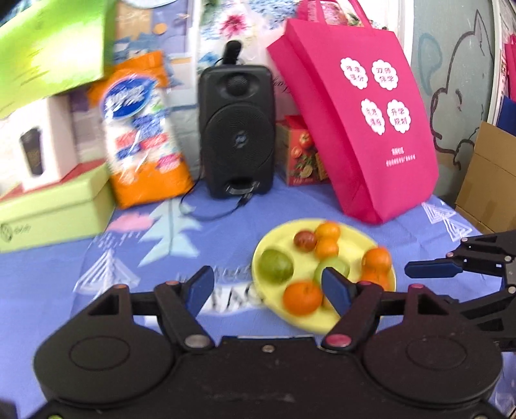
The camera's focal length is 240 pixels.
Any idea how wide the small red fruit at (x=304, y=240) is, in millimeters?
Roughly 31 mm
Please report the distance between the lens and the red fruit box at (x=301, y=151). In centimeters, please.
Roughly 43.3 cm
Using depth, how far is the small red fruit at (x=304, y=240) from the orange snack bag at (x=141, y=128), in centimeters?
Roughly 31.8 cm
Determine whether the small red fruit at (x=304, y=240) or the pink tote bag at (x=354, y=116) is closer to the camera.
The small red fruit
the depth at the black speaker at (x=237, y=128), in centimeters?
Roughly 36.3 cm
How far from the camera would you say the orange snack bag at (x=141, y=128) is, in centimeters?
Roughly 34.9 cm
